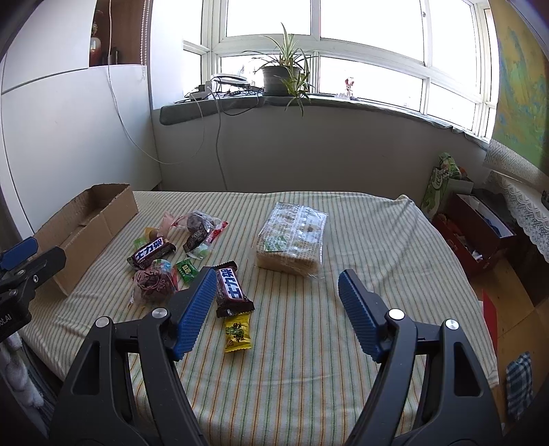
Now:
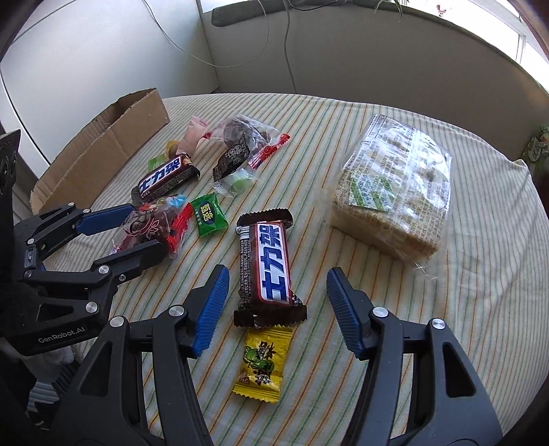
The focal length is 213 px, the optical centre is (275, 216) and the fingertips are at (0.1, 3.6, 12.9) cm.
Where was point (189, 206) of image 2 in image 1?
[175, 266]
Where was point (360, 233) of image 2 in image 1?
[273, 265]
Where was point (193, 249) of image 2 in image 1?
[182, 289]
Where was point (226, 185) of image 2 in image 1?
[195, 253]
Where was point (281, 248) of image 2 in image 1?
[234, 277]
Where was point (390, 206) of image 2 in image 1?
[284, 247]
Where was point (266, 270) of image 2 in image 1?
[229, 286]
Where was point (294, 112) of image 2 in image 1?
[228, 206]
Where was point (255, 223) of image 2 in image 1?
[218, 269]
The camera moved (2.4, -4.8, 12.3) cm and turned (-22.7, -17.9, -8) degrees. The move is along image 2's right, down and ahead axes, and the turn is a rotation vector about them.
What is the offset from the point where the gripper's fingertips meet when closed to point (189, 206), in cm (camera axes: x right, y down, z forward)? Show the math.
Match in image 1: (175, 266)
Lens distortion: too large to triangulate
Depth ≈ 16.7 cm
Right of the camera ≈ -7.1 cm
Down from the camera ≈ -0.8 cm
From the fingertips = (right, down, depth) − fingertips = (-7.1, -0.8, 16.7) − (0.1, 3.6, 12.9) = (-7.2, -4.4, 3.8) cm
Would the fingertips close on that exact spot? no
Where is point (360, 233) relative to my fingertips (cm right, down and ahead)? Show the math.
Match in image 1: (273, 265)
Lens distortion: small
Without the rotation = (273, 265) rotated by (22.7, 17.9, 8) degrees = (341, 183)
Parallax in y = 183 − 233 = -50 px
Pixels from centre = 183 − 216 = -33 px
Depth = (focal length × move down − pixels from centre × move ahead) / parallax = (213 × (-4.8) − (-33) × 12.3) / (-50) = (-1022.4 − (-405.9)) / (-50) = -616.5 / (-50) = 12.3 cm
Right of the camera ≈ 5.3 cm
Down from the camera ≈ 1.0 cm
From the fingertips = (right, down, depth) − fingertips = (5.3, 1.0, 12.3) − (0.1, 3.6, 12.9) = (5.2, -2.6, -0.6) cm
Would the fingertips close on that exact spot? no
